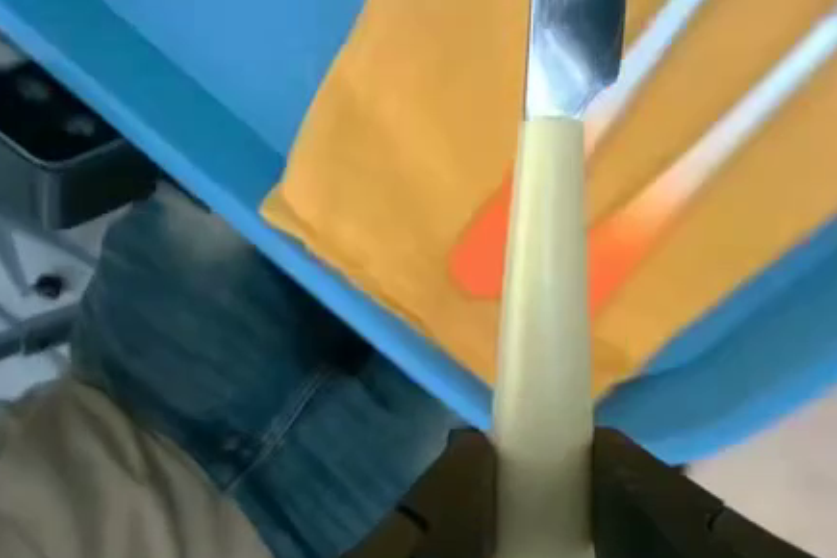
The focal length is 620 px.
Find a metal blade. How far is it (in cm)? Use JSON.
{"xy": [572, 45], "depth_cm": 9.8}
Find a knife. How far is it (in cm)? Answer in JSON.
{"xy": [541, 287], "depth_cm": 9.8}
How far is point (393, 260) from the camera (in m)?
0.192
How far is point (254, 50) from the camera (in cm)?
18.8
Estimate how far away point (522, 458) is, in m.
0.095
